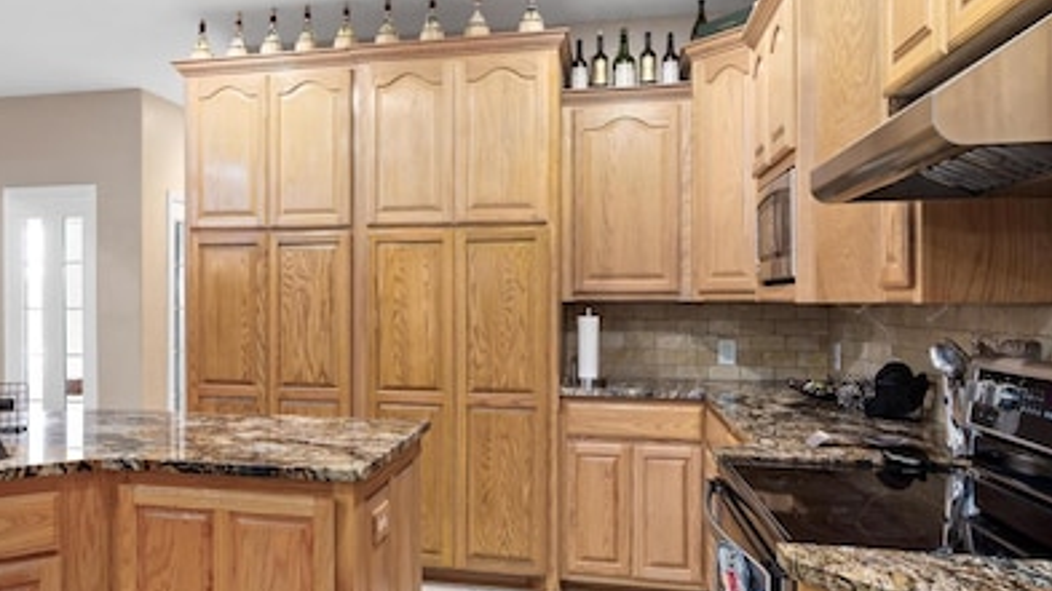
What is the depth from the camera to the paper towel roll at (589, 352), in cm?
394.2
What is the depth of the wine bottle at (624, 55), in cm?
386.2
